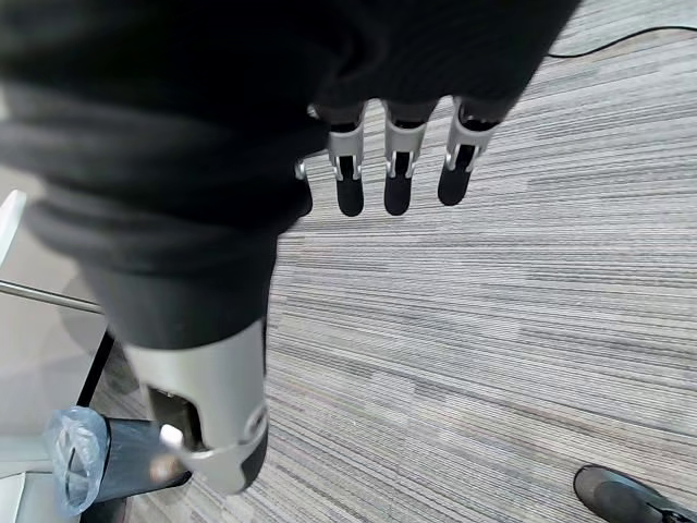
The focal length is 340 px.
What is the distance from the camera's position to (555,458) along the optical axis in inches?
20.48

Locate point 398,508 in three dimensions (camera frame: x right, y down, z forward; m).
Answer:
(0.117, 0.422, 0.623)

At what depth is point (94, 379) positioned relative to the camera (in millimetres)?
1623

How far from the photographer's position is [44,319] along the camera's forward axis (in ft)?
4.86

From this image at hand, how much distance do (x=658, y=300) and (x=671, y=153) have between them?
24.8 cm

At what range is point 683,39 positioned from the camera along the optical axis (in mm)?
583

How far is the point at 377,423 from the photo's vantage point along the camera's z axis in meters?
0.69

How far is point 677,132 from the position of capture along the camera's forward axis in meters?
0.55

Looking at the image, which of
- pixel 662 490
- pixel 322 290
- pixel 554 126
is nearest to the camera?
pixel 662 490

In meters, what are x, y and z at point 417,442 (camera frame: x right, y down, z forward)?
(0.157, 0.310, 0.638)

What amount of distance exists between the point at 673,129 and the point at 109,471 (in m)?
1.37

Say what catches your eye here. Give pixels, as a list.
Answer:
- bin (93, 459)

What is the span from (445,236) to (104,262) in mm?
735

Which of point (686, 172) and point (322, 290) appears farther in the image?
point (322, 290)

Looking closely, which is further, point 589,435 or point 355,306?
point 355,306

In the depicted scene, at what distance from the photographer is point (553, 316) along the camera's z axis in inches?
22.75

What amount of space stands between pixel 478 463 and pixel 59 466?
1.05 m

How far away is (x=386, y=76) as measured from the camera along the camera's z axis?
6.8cm
